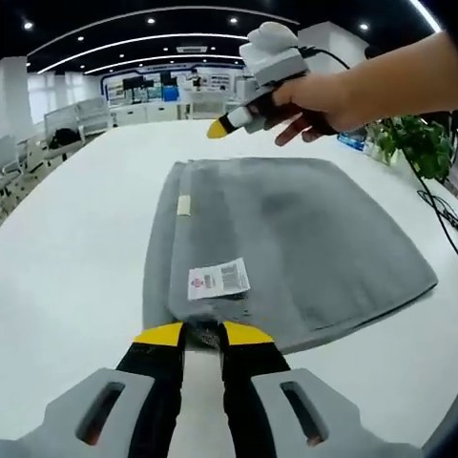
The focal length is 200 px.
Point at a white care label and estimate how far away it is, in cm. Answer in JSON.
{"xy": [224, 279], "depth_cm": 17.1}
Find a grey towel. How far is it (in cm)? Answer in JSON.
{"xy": [333, 264], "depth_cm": 18.5}
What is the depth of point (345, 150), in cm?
64.7
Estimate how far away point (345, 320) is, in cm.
13.5
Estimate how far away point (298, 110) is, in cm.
19.7
